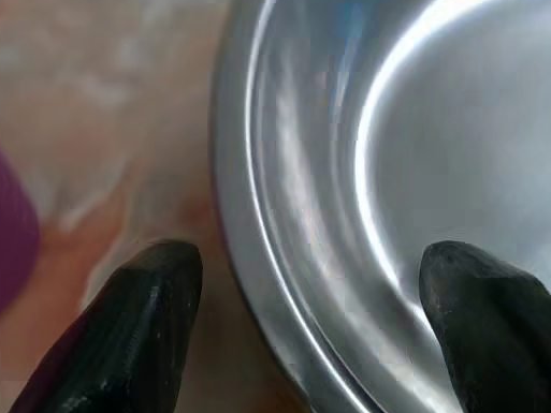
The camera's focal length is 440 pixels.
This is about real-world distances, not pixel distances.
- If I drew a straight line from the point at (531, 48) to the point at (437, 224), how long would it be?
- About 6.9 cm, straight-line.
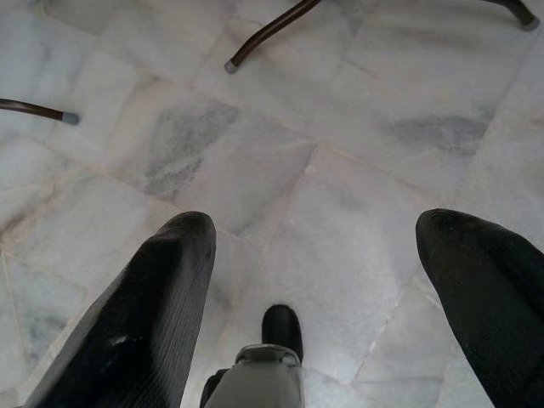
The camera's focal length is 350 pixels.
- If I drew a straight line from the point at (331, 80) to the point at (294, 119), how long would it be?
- About 12.1 cm, straight-line.
